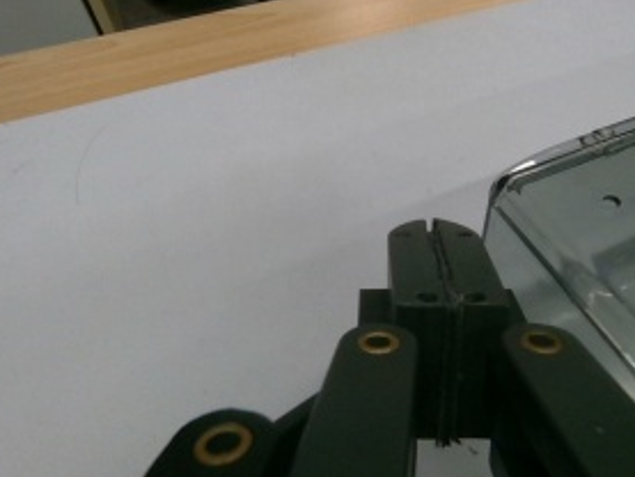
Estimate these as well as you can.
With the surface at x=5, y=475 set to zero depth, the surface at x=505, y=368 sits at -49 mm.
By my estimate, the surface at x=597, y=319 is 108 mm from the camera.
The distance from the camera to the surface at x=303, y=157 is 174 mm.
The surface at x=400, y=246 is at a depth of 97 mm.
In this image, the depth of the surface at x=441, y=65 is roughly 203 mm.
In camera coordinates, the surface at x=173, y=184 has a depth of 170 mm.
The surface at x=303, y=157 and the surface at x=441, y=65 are 78 mm apart.
